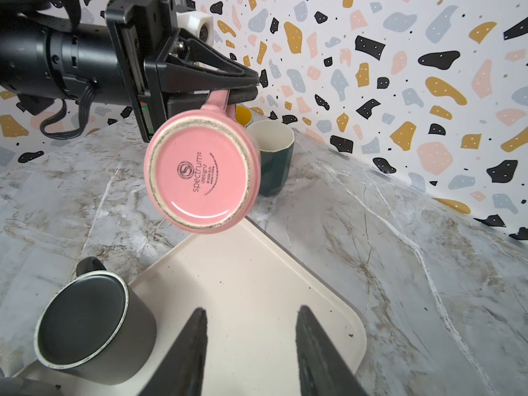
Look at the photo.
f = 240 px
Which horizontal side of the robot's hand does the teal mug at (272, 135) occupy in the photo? Right.
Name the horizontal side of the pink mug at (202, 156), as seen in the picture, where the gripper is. Right.
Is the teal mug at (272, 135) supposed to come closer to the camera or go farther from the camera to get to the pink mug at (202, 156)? Closer.
